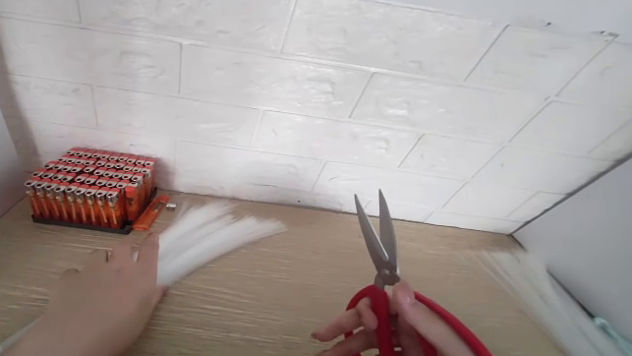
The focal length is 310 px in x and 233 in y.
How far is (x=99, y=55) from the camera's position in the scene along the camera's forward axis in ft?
0.908

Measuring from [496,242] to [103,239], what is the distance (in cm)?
54.9

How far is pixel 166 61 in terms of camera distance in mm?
295

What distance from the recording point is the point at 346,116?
0.381 meters

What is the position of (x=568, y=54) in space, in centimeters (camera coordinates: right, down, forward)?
(24.4, -16.4, 36.1)

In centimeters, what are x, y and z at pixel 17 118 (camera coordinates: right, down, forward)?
(-38.2, -10.0, 32.2)

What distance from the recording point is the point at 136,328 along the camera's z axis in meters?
0.203

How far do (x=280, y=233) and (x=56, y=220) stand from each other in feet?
0.917

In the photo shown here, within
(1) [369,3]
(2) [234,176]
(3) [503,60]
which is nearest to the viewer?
(1) [369,3]

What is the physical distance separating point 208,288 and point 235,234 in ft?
0.287

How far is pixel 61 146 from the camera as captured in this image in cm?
35.8

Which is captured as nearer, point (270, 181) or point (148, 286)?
point (148, 286)

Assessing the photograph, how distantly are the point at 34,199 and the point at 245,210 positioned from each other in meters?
0.259

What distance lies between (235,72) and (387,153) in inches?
9.27

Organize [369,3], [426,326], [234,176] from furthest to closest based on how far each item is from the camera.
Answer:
1. [234,176]
2. [369,3]
3. [426,326]

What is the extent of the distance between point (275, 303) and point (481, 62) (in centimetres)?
39.0

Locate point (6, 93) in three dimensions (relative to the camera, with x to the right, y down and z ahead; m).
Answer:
(-0.368, -0.132, 0.293)

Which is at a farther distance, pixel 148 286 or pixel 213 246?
pixel 213 246

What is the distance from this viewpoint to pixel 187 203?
1.373 feet

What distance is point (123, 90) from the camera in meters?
0.310

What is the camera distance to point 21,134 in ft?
1.115

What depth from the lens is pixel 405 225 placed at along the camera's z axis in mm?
535

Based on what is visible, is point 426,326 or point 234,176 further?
point 234,176
